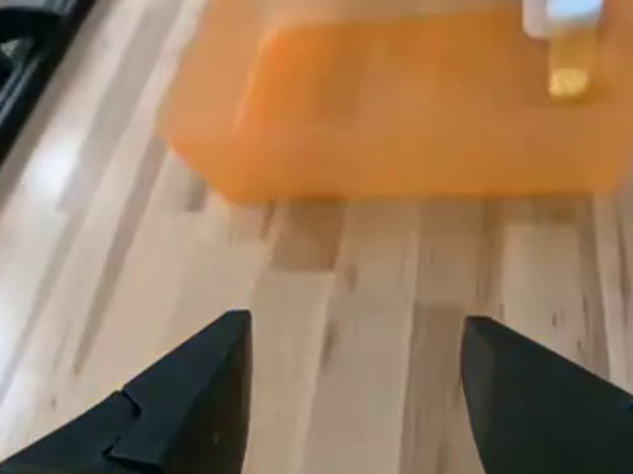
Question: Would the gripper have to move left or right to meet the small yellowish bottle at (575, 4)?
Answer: right

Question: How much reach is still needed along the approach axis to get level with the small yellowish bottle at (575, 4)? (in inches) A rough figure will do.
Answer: 10 inches

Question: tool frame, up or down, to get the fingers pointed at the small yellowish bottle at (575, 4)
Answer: up

